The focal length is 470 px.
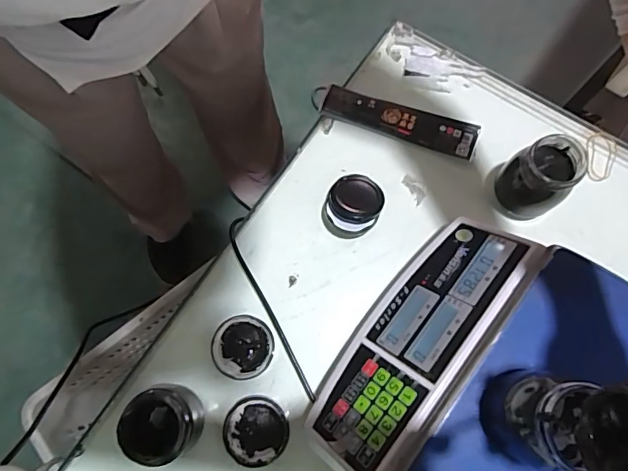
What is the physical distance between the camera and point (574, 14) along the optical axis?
1.309 metres

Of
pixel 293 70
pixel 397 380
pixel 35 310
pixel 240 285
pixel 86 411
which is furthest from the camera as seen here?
pixel 293 70

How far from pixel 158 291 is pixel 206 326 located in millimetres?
709

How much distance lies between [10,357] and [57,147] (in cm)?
53.3

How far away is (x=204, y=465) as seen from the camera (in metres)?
0.474

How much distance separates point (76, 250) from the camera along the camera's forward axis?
3.903ft

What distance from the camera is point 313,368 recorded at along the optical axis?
0.486 meters

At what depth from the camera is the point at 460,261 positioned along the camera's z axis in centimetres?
45.2

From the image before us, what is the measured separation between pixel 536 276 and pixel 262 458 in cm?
30.9

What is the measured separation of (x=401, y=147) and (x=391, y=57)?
124mm

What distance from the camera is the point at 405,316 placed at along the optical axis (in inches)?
17.73

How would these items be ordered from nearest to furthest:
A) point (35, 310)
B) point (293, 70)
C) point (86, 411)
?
point (86, 411), point (35, 310), point (293, 70)

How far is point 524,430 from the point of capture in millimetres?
328

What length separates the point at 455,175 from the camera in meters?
0.540

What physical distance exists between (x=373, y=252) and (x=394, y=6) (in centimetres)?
110.7

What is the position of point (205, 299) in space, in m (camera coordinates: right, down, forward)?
(-0.121, 0.071, 0.523)

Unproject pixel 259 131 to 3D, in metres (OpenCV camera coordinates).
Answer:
(-0.102, -0.197, 0.890)

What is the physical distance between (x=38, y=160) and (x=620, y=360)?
1310 millimetres

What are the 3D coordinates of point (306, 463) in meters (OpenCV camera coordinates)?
(-0.008, 0.234, 0.485)

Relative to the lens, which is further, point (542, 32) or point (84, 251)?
point (542, 32)

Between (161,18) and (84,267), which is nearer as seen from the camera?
(161,18)

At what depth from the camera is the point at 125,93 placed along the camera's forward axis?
66.2cm

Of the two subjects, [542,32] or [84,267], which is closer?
[84,267]
